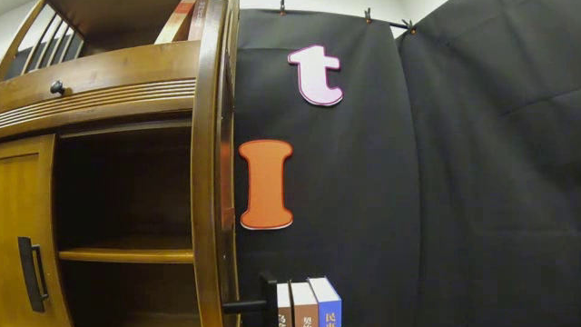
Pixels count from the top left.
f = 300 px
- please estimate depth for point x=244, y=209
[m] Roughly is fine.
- 0.88 m
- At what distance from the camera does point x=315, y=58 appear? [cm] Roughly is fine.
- 105 cm
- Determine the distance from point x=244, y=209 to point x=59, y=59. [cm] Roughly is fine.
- 89 cm
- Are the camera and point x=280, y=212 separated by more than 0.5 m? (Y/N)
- Y
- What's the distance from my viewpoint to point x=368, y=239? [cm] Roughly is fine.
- 91 cm
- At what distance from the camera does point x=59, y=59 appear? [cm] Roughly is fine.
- 69 cm
